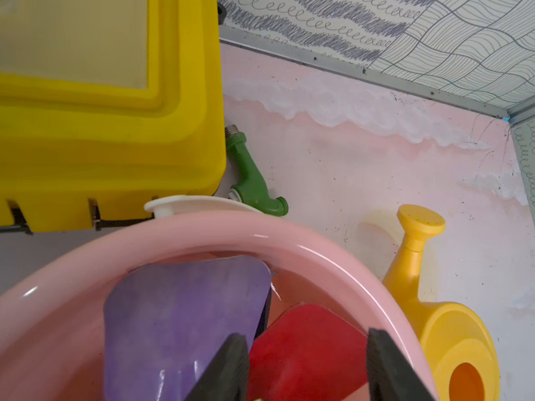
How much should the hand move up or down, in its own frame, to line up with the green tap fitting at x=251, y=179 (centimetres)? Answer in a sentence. The up/down move of the end effector in its own frame that lines it up with the green tap fitting at x=251, y=179 is 5.1 cm down.
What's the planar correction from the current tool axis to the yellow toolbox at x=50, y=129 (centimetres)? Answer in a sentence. You point straight at the yellow toolbox at x=50, y=129 after moving 9.7 cm to the left and 5.4 cm up.
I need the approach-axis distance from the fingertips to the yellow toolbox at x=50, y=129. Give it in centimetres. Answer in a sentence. The fingertips would come level with the yellow toolbox at x=50, y=129 after a forward move of 4.5 cm.
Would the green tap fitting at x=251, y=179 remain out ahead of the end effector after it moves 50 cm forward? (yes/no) no
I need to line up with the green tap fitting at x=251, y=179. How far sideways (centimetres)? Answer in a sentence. The left/right gap between the gripper fingers and the green tap fitting at x=251, y=179 measures 5.8 cm to the left.
